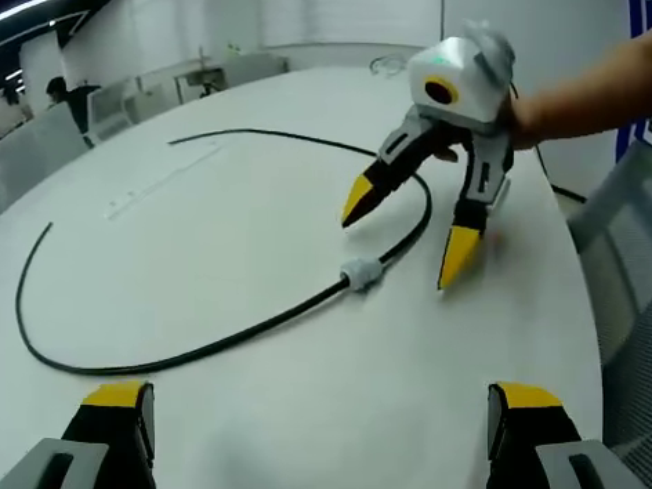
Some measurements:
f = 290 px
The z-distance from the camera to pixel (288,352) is 7.2 in.
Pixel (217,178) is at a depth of 15.4 in.
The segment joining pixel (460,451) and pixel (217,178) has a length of 16.3 in.
